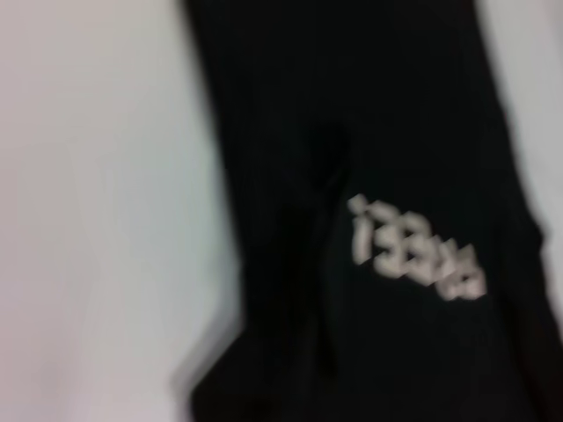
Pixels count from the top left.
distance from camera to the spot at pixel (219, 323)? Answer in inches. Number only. 10
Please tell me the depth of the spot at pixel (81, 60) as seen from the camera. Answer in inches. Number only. 10
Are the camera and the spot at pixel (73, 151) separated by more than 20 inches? No
